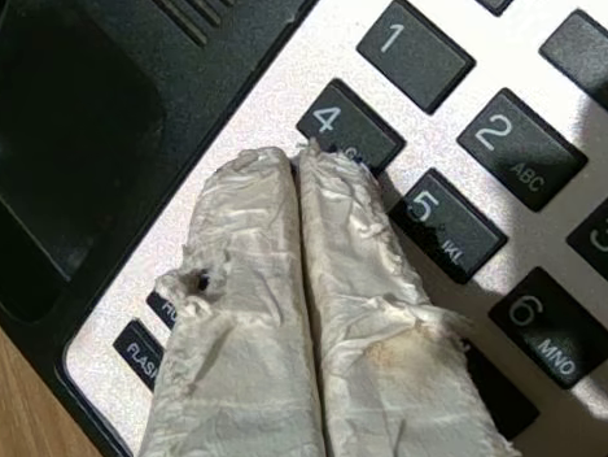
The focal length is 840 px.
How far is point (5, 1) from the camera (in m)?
0.167
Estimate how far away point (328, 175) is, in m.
0.115
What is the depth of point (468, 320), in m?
0.122
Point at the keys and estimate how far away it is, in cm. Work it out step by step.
Location: (521, 140)
Endpoints: (481, 112), (561, 187)
Apparent span = √((561 - 481)² + (187 - 112)²) = 110 px
Actual span ≈ 1.5 cm
Distance = focal length × actual span / apparent span = 840 × 1.5 / 110 = 11.5 cm
